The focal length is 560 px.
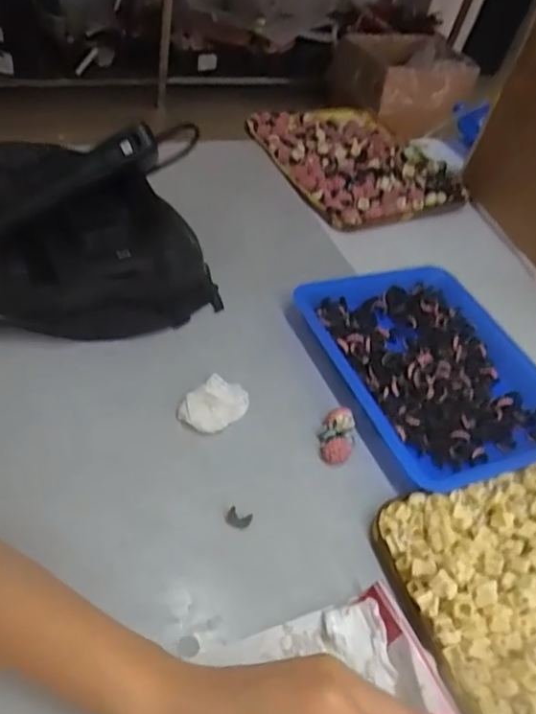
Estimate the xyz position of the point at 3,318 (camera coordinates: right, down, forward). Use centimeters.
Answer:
(-20.6, -2.9, 41.9)

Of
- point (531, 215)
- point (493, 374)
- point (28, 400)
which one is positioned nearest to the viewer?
point (28, 400)

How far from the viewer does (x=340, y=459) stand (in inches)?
15.81

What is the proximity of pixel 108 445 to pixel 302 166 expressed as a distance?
430 millimetres

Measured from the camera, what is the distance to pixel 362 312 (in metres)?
0.513

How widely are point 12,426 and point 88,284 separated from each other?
0.118m

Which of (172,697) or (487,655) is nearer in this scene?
(172,697)

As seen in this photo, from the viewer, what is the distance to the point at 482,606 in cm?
32.6

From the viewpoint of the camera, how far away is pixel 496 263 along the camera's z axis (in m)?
0.735

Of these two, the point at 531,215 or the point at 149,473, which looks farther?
the point at 531,215

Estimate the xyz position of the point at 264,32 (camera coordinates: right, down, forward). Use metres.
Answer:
(-0.026, -1.276, 2.346)

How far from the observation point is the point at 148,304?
44.3 cm

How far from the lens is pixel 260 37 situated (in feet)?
7.526

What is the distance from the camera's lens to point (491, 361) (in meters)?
0.499

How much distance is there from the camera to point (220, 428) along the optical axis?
15.79 inches

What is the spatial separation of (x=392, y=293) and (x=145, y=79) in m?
2.037

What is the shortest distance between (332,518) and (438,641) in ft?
0.325

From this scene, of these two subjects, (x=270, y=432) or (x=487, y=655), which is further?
(x=270, y=432)

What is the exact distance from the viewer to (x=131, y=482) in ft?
1.172

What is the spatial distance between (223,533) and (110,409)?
4.81 inches

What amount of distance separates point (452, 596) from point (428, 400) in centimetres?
16.6

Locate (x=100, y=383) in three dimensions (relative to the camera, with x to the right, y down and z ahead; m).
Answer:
(-0.126, 0.021, 0.407)

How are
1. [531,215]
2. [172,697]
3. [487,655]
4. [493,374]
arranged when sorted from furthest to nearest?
[531,215]
[493,374]
[487,655]
[172,697]
